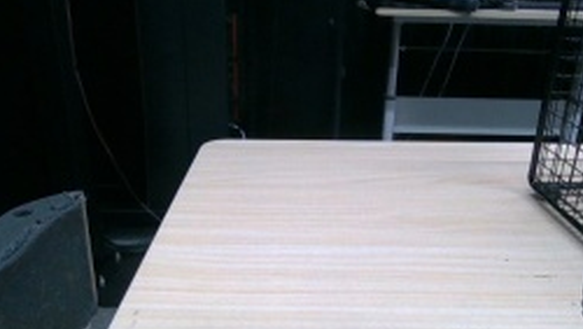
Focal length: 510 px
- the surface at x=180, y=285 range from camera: 10.5 in
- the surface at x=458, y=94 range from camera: 83.2 in
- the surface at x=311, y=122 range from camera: 67.8 in
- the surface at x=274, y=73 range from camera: 65.5 in
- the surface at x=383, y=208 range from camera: 14.2 in
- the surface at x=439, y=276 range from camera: 11.0 in
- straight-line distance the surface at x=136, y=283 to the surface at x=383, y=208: 7.0 in
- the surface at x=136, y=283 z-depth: 10.5 in
